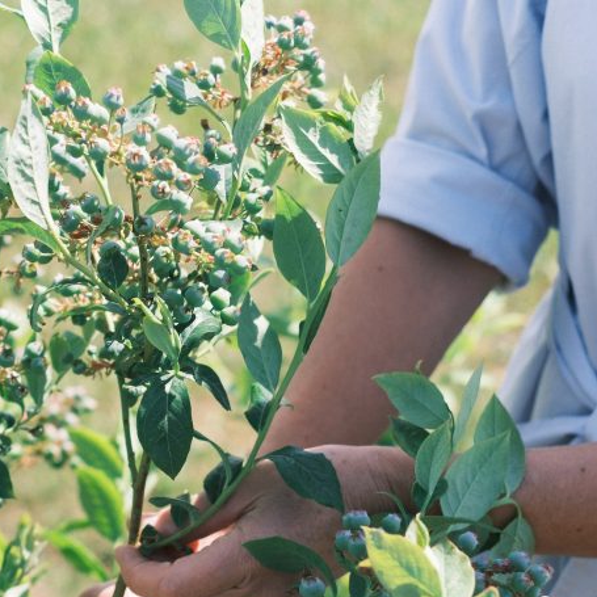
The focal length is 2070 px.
[request] Depth to the green stem at (261, 431), please. Give it in centimeters. Reply in plain English.
[reply] It's roughly 115.8 cm from the lens.
